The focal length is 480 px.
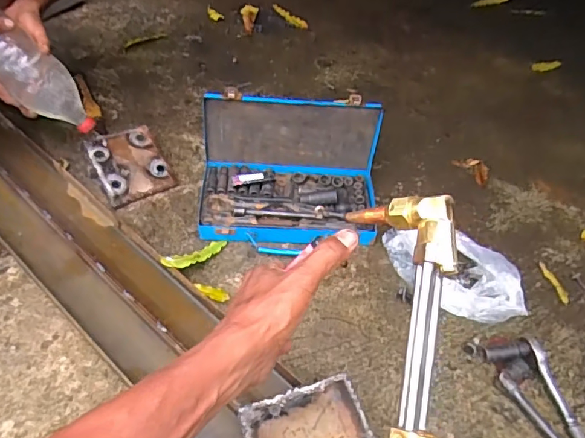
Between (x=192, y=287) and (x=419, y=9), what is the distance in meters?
1.08

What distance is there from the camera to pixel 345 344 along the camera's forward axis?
0.70 metres

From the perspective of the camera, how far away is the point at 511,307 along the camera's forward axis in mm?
734

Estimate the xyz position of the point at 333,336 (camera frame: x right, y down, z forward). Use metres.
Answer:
(0.059, 0.171, 0.704)

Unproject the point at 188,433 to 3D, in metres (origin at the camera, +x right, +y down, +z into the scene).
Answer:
(-0.065, 0.134, 0.301)

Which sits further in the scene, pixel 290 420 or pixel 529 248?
pixel 529 248

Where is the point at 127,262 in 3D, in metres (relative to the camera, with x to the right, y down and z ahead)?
(-0.256, 0.068, 0.752)

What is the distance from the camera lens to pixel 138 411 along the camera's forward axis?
0.28 meters

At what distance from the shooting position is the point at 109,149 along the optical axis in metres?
0.87

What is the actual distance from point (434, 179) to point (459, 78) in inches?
15.56

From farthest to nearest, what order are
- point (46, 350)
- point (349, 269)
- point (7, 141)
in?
point (7, 141)
point (349, 269)
point (46, 350)

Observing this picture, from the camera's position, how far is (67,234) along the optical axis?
2.452ft

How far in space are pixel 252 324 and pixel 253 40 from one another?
1.01 metres

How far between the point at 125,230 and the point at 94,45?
57.5 centimetres

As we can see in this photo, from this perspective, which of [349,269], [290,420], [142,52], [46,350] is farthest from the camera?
[142,52]

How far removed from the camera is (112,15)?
1.20m

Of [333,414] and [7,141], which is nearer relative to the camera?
[333,414]

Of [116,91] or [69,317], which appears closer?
[69,317]

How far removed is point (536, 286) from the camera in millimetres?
784

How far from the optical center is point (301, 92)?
1.08 m

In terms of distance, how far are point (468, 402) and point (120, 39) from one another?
1.06 metres

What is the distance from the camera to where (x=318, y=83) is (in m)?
1.11

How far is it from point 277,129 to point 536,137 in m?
0.60
